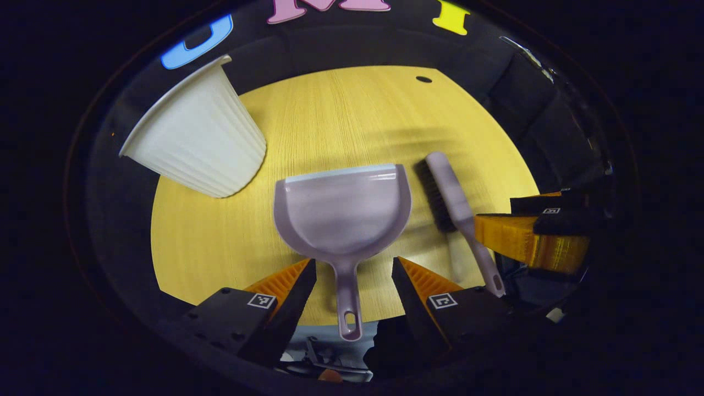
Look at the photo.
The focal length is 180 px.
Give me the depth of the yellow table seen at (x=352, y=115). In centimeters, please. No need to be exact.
32
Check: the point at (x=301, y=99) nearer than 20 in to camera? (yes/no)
yes
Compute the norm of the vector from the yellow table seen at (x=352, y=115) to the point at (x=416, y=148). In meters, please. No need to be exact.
0.15
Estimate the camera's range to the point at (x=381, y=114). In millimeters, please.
321
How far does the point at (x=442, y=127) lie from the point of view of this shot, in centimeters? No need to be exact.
30
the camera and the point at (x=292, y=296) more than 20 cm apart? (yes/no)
no
